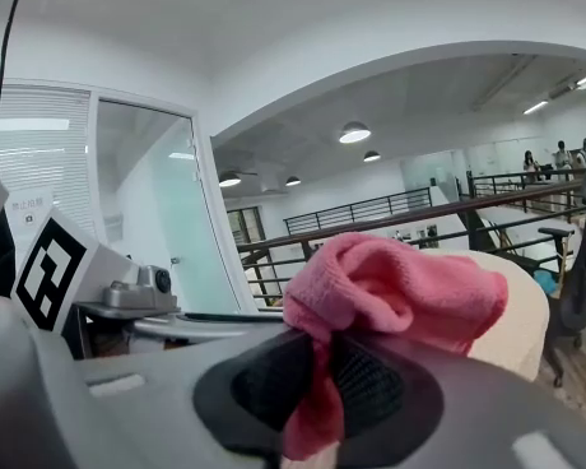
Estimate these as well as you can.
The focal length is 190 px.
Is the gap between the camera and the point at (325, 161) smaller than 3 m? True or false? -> false
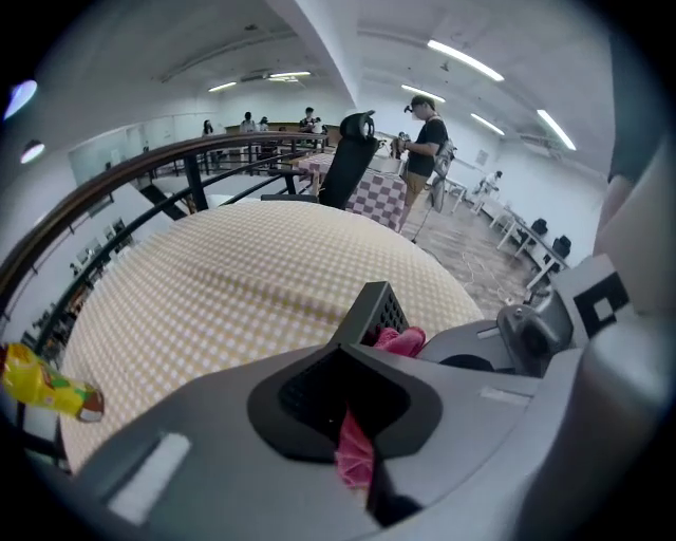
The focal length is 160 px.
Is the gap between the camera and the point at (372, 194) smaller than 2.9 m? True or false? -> true
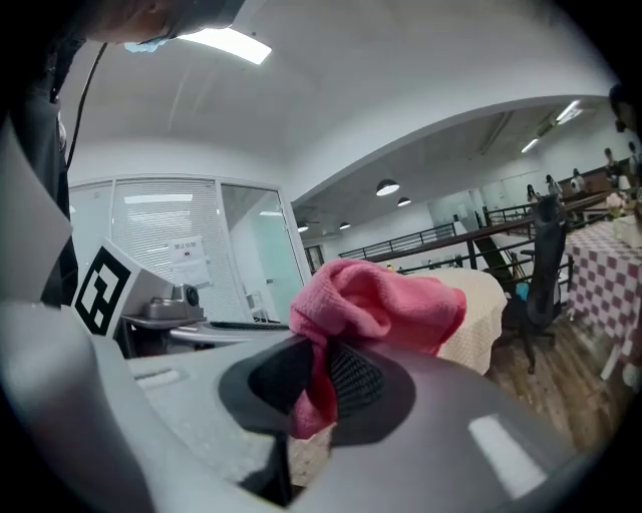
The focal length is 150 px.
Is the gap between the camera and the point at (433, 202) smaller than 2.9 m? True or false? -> false
